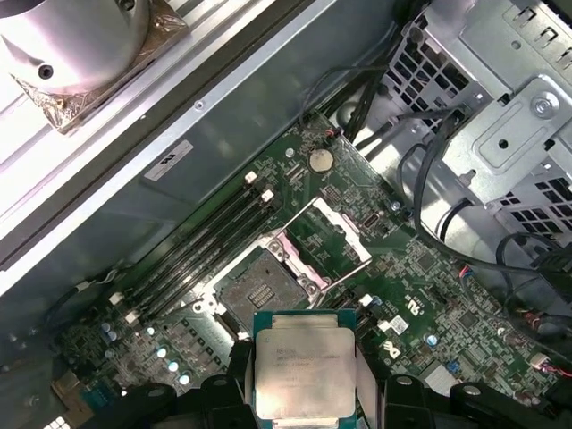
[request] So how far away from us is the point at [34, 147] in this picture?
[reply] Estimated at 33.6 cm.
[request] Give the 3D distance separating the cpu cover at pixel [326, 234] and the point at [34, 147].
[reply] Best guess: 28.9 cm.
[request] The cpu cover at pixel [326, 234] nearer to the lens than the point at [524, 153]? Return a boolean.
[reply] False
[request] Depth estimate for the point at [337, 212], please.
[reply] The depth is 29.1 cm.
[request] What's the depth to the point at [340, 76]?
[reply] Its depth is about 29.9 cm.
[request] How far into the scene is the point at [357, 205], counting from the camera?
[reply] Somewhere near 30.2 cm.
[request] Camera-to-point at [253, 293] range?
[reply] About 29.4 cm from the camera.
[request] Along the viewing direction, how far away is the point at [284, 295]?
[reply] It's 29.3 cm away.
